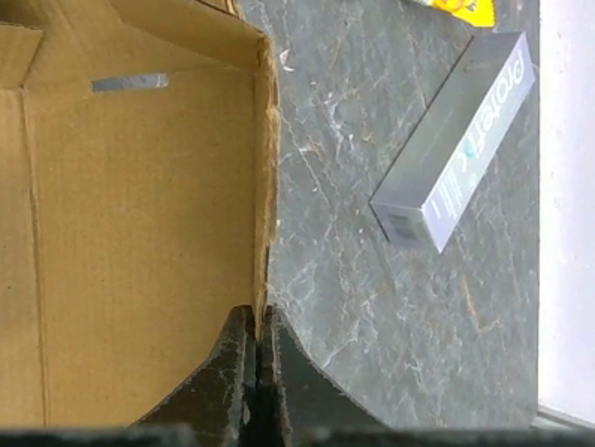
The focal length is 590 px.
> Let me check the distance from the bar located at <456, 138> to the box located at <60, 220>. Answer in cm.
26 centimeters
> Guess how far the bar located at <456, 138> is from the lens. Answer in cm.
38 centimeters
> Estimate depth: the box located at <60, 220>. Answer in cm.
20 centimeters
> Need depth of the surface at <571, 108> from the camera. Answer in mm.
574 millimeters
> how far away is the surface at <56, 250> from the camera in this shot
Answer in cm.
20 centimeters
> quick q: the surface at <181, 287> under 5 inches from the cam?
no
